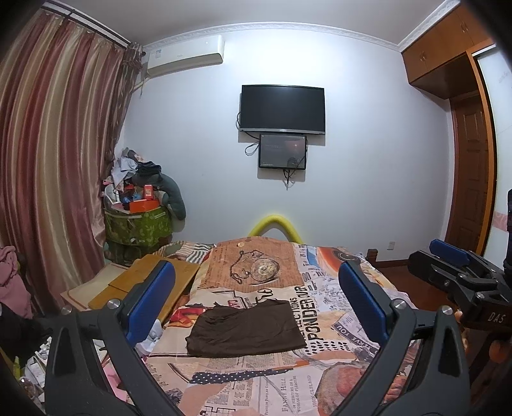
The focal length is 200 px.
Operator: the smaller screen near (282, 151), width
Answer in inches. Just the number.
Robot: 15.3
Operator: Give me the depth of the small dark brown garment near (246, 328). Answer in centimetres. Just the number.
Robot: 40.7
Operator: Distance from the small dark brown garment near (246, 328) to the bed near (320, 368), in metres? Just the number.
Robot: 0.206
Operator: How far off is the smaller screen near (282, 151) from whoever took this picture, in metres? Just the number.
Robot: 1.528
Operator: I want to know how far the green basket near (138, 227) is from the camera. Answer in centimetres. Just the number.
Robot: 134.6
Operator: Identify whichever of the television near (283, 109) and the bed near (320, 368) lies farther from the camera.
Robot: television
